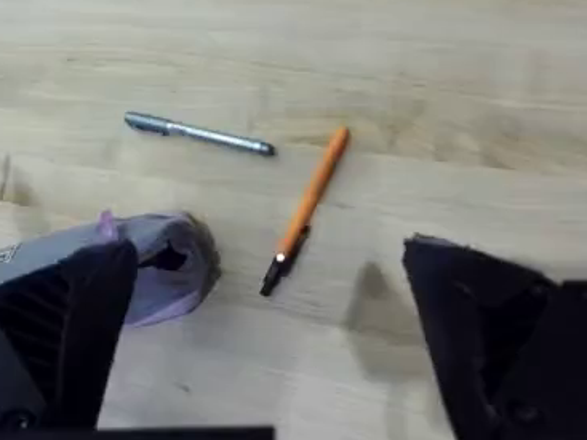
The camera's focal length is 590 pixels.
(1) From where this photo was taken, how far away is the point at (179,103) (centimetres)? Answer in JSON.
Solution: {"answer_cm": 50.9}
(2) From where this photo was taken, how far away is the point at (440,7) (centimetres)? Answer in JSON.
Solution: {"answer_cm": 45.4}
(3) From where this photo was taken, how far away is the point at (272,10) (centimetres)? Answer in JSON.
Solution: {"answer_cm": 49.5}
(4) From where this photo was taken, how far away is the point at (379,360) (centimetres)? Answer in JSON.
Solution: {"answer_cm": 43.2}
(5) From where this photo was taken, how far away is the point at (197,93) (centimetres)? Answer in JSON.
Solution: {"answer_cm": 50.5}
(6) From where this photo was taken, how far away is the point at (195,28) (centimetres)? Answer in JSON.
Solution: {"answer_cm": 51.4}
